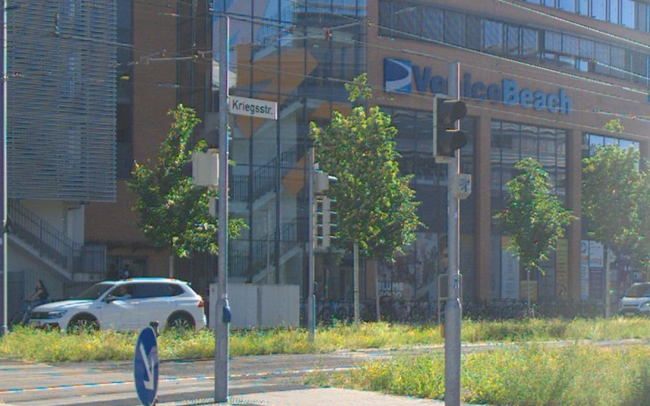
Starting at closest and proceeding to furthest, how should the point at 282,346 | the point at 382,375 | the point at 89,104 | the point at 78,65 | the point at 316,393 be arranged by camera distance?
the point at 316,393
the point at 382,375
the point at 282,346
the point at 89,104
the point at 78,65

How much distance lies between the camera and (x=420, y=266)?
66.8 metres

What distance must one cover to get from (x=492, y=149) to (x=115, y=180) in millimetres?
25004

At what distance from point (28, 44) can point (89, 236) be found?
33.0 ft

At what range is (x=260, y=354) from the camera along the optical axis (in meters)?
27.8

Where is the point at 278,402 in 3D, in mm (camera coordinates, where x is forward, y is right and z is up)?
(15154, -553, -2249)

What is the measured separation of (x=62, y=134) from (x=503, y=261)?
1122 inches

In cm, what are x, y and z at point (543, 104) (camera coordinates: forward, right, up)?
(7206, 1238, 537)

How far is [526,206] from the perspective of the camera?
5808 centimetres

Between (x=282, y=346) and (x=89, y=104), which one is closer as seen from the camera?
(x=282, y=346)

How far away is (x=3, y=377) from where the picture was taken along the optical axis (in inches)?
813

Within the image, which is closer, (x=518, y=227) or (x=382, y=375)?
(x=382, y=375)

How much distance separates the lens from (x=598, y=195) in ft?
138

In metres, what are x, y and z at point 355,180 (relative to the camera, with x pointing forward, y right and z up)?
(35.97, 0.88, 0.60)

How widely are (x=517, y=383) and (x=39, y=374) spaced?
9.65 meters

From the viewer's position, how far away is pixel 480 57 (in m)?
69.5

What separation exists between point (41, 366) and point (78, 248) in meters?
30.9

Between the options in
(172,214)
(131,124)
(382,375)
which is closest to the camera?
(382,375)

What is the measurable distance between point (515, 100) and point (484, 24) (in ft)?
14.4

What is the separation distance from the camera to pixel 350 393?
16.5m

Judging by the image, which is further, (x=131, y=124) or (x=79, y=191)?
(x=131, y=124)

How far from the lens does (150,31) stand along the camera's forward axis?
59135mm

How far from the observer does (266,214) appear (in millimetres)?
59724
